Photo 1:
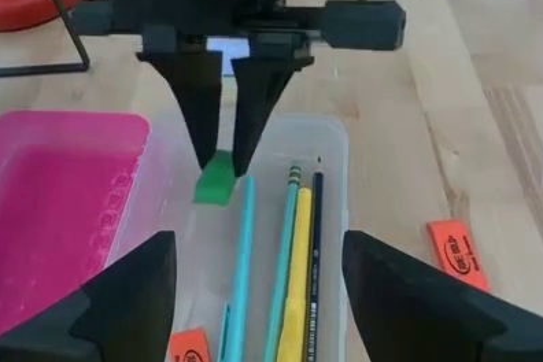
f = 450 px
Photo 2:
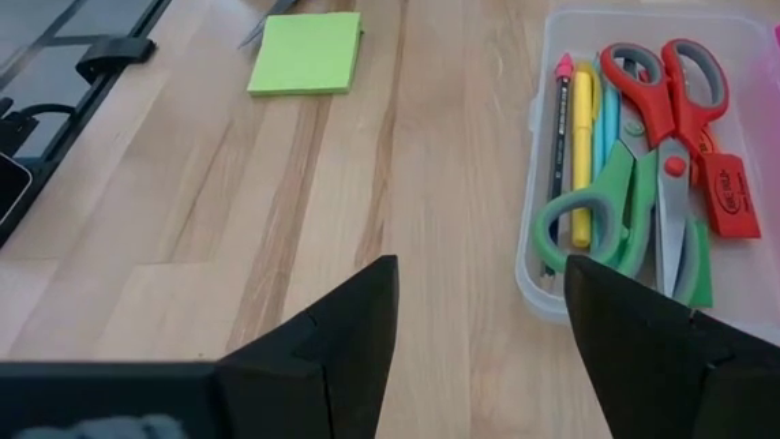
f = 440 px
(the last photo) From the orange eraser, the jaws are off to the left as seen in the photo.
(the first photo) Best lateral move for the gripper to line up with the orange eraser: left.
